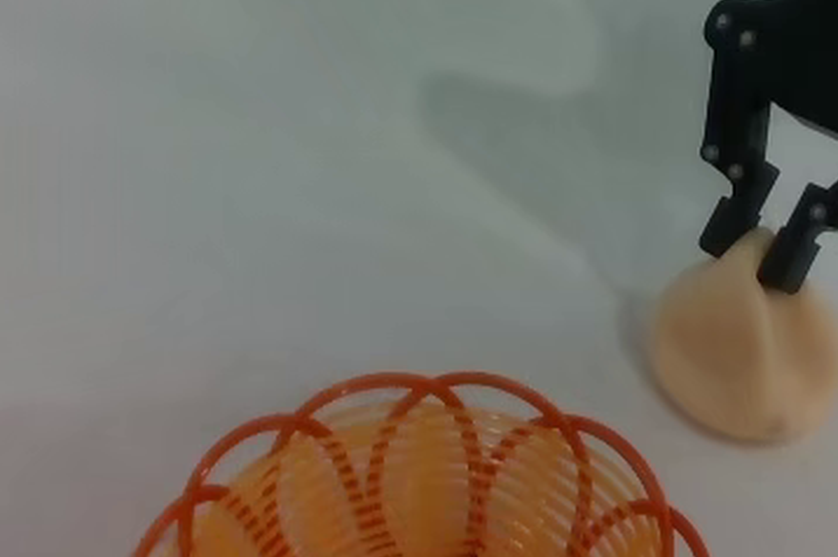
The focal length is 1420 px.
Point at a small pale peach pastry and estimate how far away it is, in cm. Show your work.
Pixel: (750, 347)
Edges: (682, 274), (815, 427)
Size in the image = sqrt((815 - 682)**2 + (427 - 274)**2) = 203 px
True size ~ 6.2 cm
Distance from the camera = focal length * true size / size in the image = 1420 * 6.2 / 203 = 43.4 cm
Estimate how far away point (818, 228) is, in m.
0.432
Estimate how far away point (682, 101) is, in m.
0.587
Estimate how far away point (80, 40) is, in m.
0.527
